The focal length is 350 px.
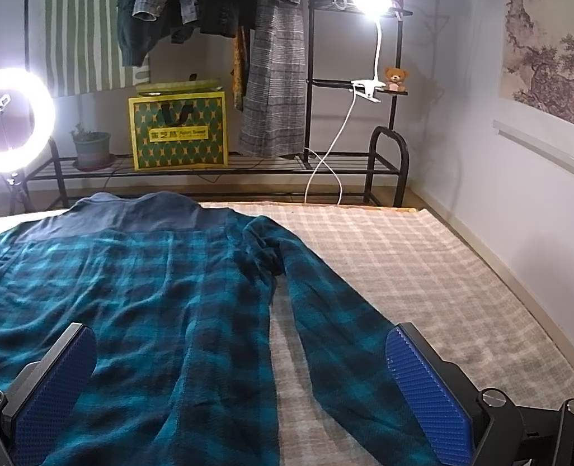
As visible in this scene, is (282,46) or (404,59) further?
(404,59)

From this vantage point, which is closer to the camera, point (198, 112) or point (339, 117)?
point (198, 112)

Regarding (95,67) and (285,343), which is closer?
(285,343)

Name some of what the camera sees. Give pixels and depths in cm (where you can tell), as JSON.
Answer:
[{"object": "clip lamp", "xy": [368, 0], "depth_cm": 80.2}, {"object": "yellow box", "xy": [178, 131], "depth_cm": 108.1}, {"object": "black clothes rack", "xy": [311, 41]}]

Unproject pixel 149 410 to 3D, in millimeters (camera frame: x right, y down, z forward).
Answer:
(-132, 179, 288)

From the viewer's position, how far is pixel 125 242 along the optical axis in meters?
0.549

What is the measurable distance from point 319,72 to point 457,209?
89.1 centimetres

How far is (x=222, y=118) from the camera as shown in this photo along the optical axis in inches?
43.46

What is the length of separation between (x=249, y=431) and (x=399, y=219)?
1.946ft

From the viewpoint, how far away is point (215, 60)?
4.460ft

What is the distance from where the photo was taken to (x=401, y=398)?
13.03 inches

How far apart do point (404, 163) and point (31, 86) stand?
124.0cm

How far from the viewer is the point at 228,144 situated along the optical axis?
1.206 m

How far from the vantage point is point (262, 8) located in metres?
0.818

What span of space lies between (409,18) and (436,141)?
653mm

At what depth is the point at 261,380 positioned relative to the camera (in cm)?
34.1

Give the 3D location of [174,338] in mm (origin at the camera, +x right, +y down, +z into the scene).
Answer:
(-132, 128, 381)

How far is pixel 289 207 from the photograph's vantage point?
0.747 m
